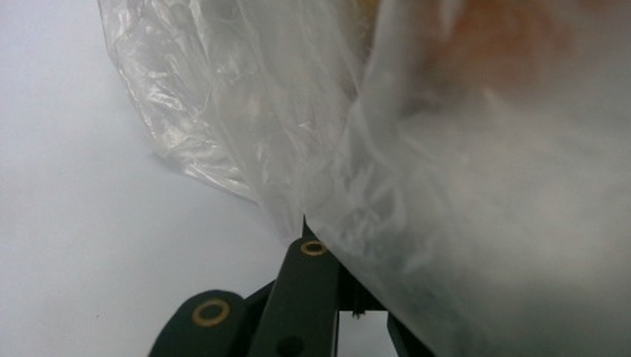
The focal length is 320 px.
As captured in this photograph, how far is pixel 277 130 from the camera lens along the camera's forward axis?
0.11 m

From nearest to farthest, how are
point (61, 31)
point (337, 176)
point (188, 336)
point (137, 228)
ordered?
point (188, 336)
point (337, 176)
point (137, 228)
point (61, 31)

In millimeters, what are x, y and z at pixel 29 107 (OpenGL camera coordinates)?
(-116, 29, -129)

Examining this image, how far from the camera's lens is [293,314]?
0.06m

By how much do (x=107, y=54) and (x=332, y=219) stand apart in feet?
0.43

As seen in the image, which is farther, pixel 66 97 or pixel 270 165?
pixel 66 97

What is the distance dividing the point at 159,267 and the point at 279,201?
48mm

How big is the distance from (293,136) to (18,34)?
0.14 meters

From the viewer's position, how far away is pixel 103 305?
0.341ft

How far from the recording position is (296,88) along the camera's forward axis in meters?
0.11

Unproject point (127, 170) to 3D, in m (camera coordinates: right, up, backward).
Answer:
(-0.072, 0.003, -0.122)

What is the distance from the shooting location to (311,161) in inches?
4.14

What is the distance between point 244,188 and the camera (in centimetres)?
10.8

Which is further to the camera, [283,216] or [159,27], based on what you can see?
[159,27]

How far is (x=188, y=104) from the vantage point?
11.8 centimetres

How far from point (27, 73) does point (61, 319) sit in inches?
4.12

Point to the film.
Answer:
[415,185]

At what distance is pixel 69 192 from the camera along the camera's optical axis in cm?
11.6
